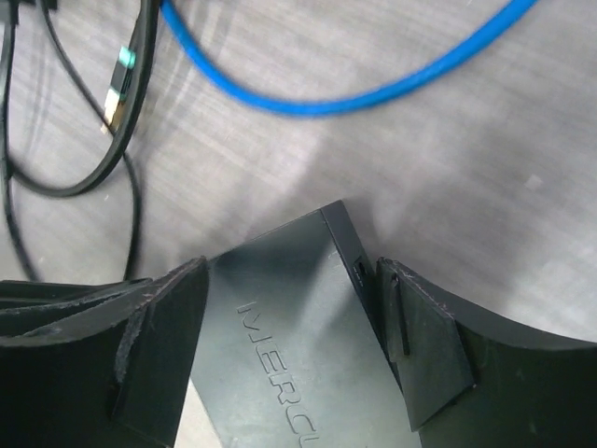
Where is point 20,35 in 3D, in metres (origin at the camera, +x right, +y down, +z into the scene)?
(-0.162, -0.109, 0.210)

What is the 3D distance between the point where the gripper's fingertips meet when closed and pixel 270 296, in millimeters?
15

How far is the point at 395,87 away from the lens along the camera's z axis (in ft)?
0.432

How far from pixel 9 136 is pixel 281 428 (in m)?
0.243

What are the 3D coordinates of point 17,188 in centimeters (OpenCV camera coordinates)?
(-18.9, -2.4, 24.2)

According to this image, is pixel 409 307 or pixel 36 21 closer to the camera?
pixel 409 307

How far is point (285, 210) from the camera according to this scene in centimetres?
16.3

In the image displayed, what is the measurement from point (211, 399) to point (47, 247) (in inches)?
6.33

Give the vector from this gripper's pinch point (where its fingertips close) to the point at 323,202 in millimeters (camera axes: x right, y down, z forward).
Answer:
(13, -27, 6)

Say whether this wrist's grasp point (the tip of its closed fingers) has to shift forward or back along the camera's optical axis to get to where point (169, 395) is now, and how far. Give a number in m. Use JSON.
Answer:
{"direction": "back", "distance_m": 0.043}

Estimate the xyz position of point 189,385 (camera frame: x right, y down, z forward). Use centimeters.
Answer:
(-6.4, 9.4, 21.2)

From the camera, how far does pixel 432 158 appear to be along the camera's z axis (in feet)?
0.440

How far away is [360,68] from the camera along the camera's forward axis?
138 millimetres

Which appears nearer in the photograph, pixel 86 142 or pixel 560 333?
pixel 560 333

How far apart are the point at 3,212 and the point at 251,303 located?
21.7cm

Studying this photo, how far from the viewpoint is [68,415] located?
6.4cm

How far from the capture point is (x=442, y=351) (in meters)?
0.089

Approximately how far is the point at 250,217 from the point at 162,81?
79mm

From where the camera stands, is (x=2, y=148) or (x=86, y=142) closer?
(x=86, y=142)

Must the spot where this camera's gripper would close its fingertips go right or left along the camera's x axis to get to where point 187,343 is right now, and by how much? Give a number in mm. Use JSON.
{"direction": "left", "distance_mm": 35}

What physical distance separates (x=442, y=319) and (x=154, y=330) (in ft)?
0.240

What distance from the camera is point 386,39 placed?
0.433 ft

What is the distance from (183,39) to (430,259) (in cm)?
14.3

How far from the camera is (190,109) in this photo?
0.568ft

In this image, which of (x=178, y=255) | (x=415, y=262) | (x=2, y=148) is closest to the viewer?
(x=415, y=262)

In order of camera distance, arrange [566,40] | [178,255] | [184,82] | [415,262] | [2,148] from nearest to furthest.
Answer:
[566,40], [415,262], [184,82], [178,255], [2,148]

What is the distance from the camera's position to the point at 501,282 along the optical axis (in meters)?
0.133
